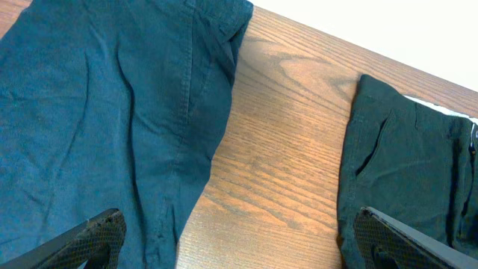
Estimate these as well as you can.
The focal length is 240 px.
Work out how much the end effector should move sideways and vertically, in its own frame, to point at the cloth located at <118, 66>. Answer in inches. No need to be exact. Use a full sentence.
Aligning the claw with the cloth located at <118, 66> in the gripper's frame takes 5 in left and 1 in up.
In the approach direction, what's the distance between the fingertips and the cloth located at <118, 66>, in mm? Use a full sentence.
The fingertips would draw level with the cloth located at <118, 66> after a forward move of 201 mm.
